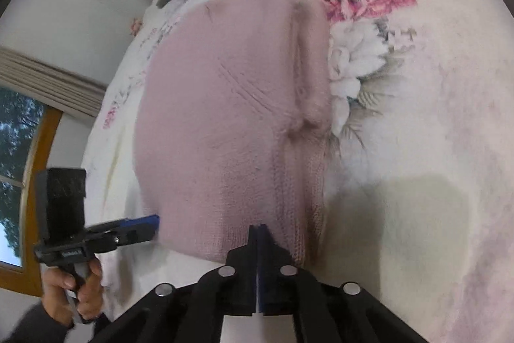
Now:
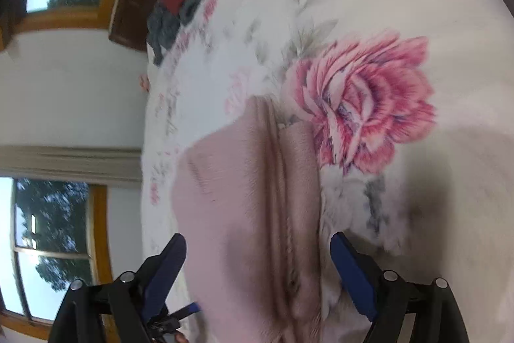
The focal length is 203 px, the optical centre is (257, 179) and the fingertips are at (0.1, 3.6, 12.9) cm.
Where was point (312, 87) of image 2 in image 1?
out of view
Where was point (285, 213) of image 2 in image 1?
[298, 45]
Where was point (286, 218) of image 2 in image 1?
[298, 48]
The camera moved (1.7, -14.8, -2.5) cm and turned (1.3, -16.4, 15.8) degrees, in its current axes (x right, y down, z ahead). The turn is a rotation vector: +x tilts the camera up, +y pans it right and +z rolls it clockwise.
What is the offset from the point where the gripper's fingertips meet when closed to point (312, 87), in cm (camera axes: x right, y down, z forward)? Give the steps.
Same point in image 1: out of view, so can't triangulate
Estimated depth: about 13.7 cm
Right of the camera: about 4.1 cm
Down from the camera: about -6.8 cm
Offset = (right, down, depth) - fingertips = (4.1, -6.8, 13.7) - (0.1, 3.6, 12.9) = (4.0, -10.4, 0.8) cm
Between the fingers? no
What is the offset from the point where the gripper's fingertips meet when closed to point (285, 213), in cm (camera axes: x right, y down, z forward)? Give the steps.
Same point in image 1: (298, 45)
Lens distortion: too large to triangulate
Estimated depth: about 14.8 cm
Right of the camera = (x - centre x) * depth / focal length = (285 - 257) * 14.8 / 203 = 2.0 cm
Down from the camera = (y - centre y) * depth / focal length = (213 - 179) * 14.8 / 203 = 2.5 cm
Offset = (right, down, depth) - fingertips = (2.0, 2.5, 14.8) - (0.1, 3.6, 12.9) = (1.9, -1.1, 1.9) cm
Between the fingers? no
